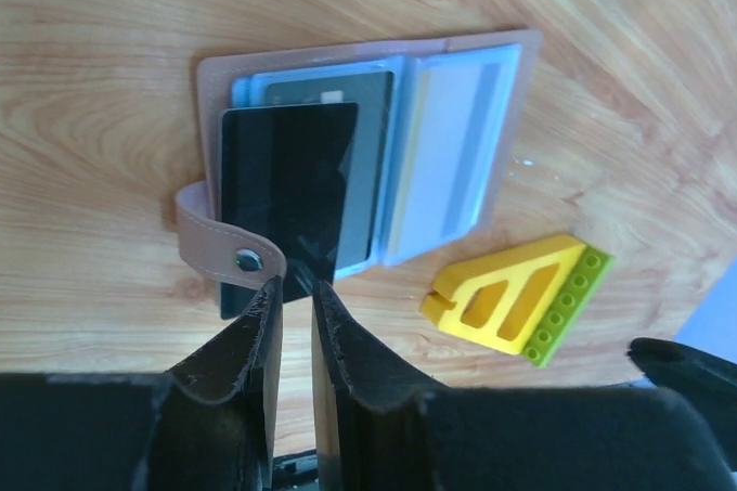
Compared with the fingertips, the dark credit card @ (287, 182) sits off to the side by 0.004 metres left.
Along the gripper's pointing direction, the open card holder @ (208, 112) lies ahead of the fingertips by 0.045 metres.
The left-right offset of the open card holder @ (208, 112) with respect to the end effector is 0.029 metres left.
